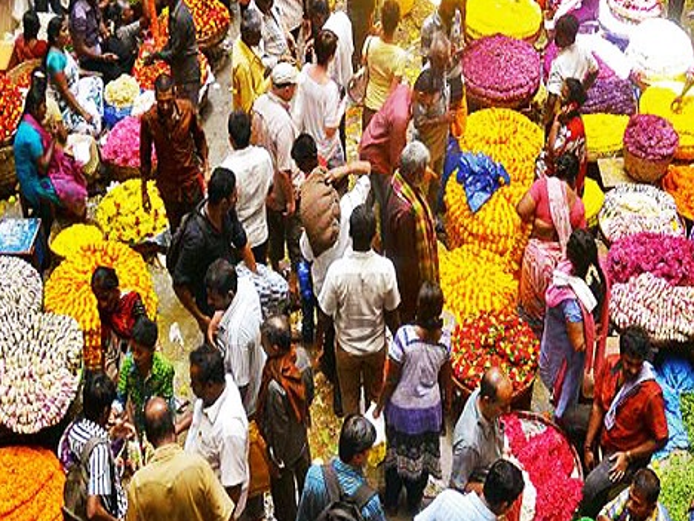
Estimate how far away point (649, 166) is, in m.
9.047
